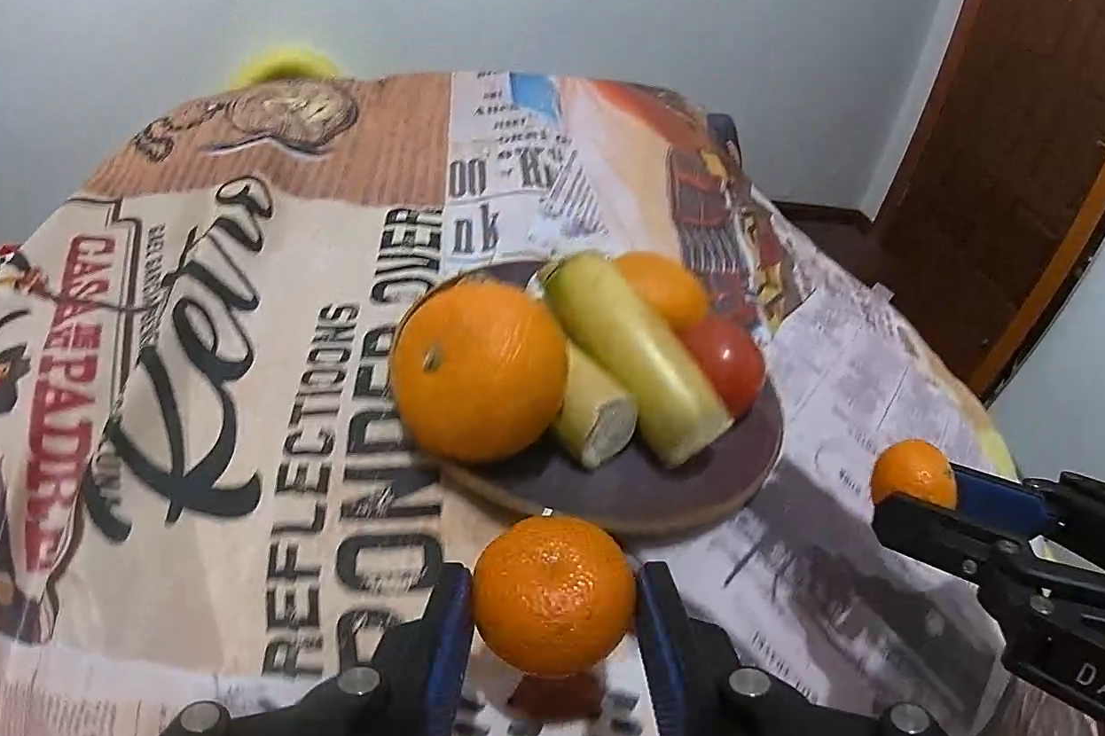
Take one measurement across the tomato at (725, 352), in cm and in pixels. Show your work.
Real size: about 4.6 cm
Edges: (703, 319), (756, 398)
Apparent size = sqrt((756 - 703)^2 + (398 - 319)^2) = 95 px
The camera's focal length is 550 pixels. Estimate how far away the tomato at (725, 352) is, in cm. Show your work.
Distance from the camera = focal length * real size / apparent size = 550 * 4.6 / 95 = 26.6 cm
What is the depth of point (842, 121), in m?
1.503
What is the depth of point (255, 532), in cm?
18.9
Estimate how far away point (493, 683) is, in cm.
17.1
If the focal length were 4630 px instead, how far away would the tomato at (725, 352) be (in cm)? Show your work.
Distance from the camera = focal length * real size / apparent size = 4630 * 4.6 / 95 = 224.2 cm
